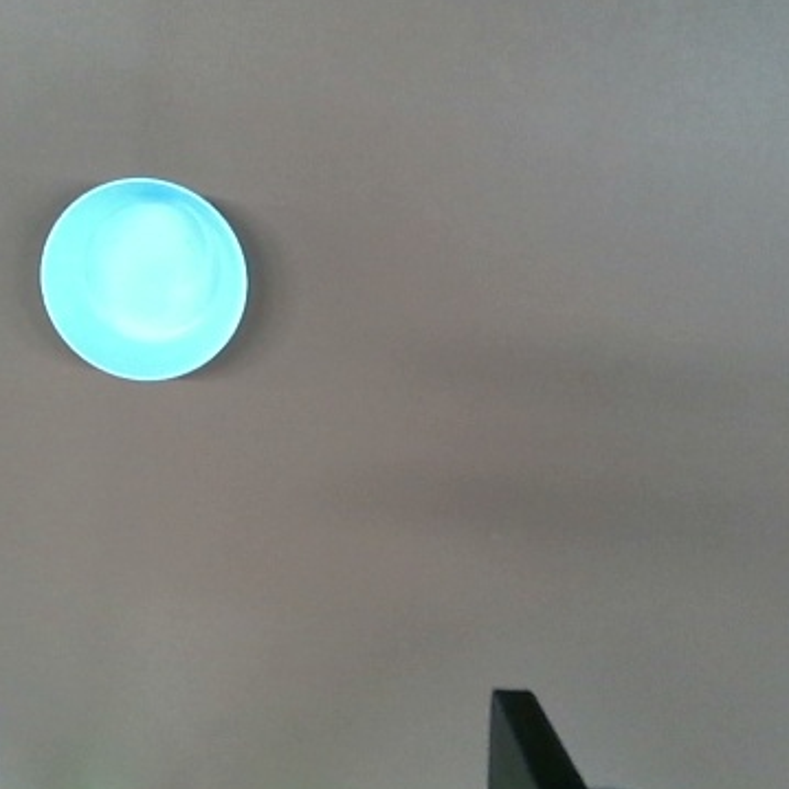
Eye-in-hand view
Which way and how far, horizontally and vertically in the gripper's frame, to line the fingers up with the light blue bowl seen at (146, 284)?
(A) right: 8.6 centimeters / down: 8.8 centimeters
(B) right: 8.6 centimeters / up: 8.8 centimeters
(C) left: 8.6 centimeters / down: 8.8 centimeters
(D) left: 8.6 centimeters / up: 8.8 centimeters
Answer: D
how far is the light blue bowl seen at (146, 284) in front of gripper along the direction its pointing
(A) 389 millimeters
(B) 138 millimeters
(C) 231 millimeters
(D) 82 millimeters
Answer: A
